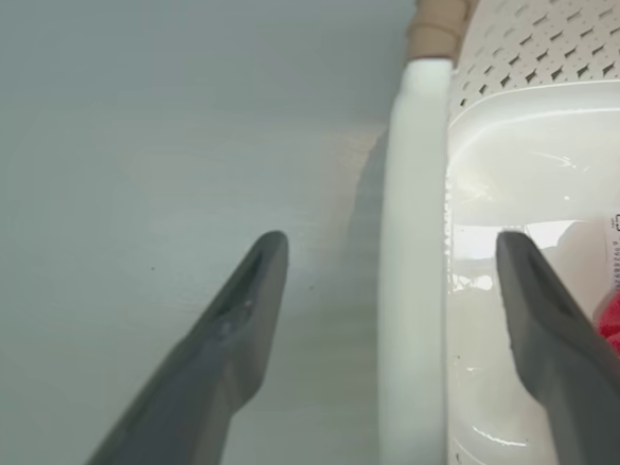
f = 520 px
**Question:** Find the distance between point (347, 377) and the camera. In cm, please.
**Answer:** By my estimate, point (347, 377) is 23.3 cm from the camera.

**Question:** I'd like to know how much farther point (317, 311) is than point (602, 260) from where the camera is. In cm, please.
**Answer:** Along the optical axis, point (317, 311) is offset behind point (602, 260) by 4.5 cm.

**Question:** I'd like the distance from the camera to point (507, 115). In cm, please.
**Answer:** The depth of point (507, 115) is 20.3 cm.

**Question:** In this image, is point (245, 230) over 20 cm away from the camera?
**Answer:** yes

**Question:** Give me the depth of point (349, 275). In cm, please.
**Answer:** The distance between the camera and point (349, 275) comes out to 23.3 cm.

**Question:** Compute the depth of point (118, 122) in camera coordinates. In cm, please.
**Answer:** From the viewpoint of this photo, point (118, 122) is 24.4 cm away.

